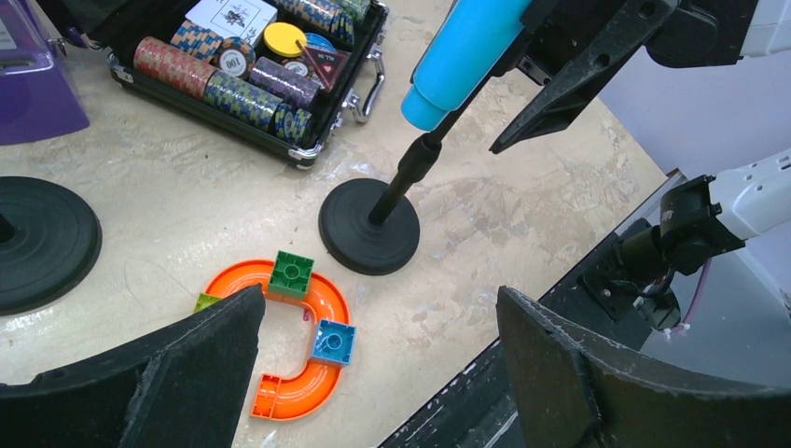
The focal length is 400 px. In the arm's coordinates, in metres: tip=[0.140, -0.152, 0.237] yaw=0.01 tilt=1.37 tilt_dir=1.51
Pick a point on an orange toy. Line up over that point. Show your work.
Orange toy: pixel (289, 397)
Going straight down, the gripper lands at: (292, 379)
Error right in the picture ≈ 0.000 m
Error up in the picture ≈ -0.013 m
Picture right, in the arm's axes = (cos(yaw), sin(yaw)) = (cos(0.01), sin(0.01)) = (1.000, 0.010)
Picture up, in the arm's axes = (-sin(yaw), cos(yaw)) = (-0.010, 1.000)
Move = error right × picture right + error up × picture up = 0.000 × (1.000, 0.010) + (-0.013) × (-0.010, 1.000) = (0.000, -0.013) m
Goal = tip + move = (0.140, -0.152) + (0.000, -0.013) = (0.140, -0.165) m
Distance to move = √(0.000² + (-0.013)²) = 0.013 m
Lined up to begin with (within 0.02 m)? 0.013 < 0.02, so yes
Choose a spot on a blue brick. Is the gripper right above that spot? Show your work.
Blue brick: pixel (333, 341)
Going straight down, the gripper lands at: (292, 379)
Error right in the picture ≈ 0.028 m
Error up in the picture ≈ 0.031 m
Picture right, in the arm's axes = (cos(yaw), sin(yaw)) = (cos(0.01), sin(0.01)) = (1.000, 0.010)
Picture up, in the arm's axes = (-sin(yaw), cos(yaw)) = (-0.010, 1.000)
Move = error right × picture right + error up × picture up = 0.028 × (1.000, 0.010) + 0.031 × (-0.010, 1.000) = (0.028, 0.031) m
Goal = tip + move = (0.140, -0.152) + (0.028, 0.031) = (0.168, -0.121) m
Distance to move = √(0.028² + 0.031²) = 0.042 m
Lined up (within 0.02 m)? 0.042 ≥ 0.02, so no
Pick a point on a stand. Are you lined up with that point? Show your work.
Stand: pixel (50, 231)
Going straight down, the gripper lands at: (292, 379)
Error right in the picture ≈ -0.195 m
Error up in the picture ≈ 0.094 m
Picture right, in the arm's axes = (cos(yaw), sin(yaw)) = (cos(0.01), sin(0.01)) = (1.000, 0.010)
Picture up, in the arm's axes = (-sin(yaw), cos(yaw)) = (-0.010, 1.000)
Move = error right × picture right + error up × picture up = -0.195 × (1.000, 0.010) + 0.094 × (-0.010, 1.000) = (-0.196, 0.092) m
Goal = tip + move = (0.140, -0.152) + (-0.196, 0.092) = (-0.056, -0.060) m
Distance to move = √((-0.196)² + 0.092²) = 0.217 m
Lined up (within 0.02 m)? 0.217 ≥ 0.02, so no
